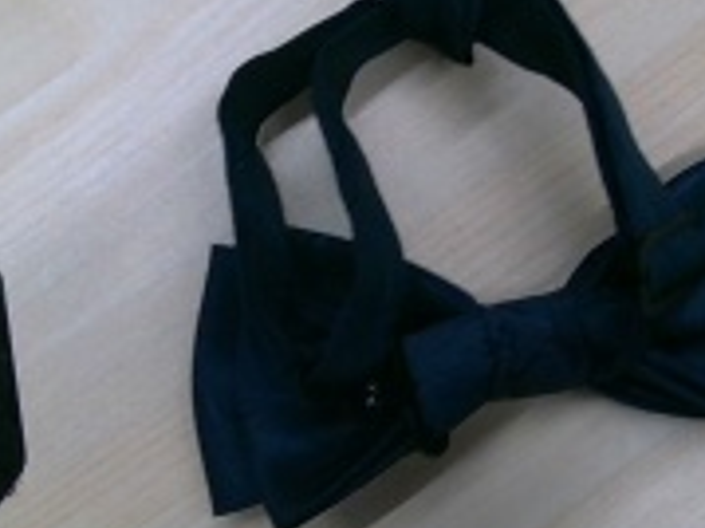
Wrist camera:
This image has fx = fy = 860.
Q1. Tell me which of the surface at (576, 325) and the surface at (155, 360) is more distant from the lens. Use a full sentence.
A1. Looking at the surface at (576, 325) and the surface at (155, 360), the one further back is the surface at (155, 360).

Q2. what is distance of the surface at (261, 155) to the camera
A rough figure will do. Use a full sentence.
A2. The estimated depth of the surface at (261, 155) from the camera is 6in.

Q3. In the actual world, the surface at (576, 325) is how far from the surface at (431, 37)? A rough figure will do. Use a full sentence.
A3. The estimated distance from the surface at (431, 37) to the surface at (576, 325) is 2in.

Q4. the depth at the surface at (163, 250)? A rough figure will do. Use a full sentence.
A4. The surface at (163, 250) is at a depth of 7in.

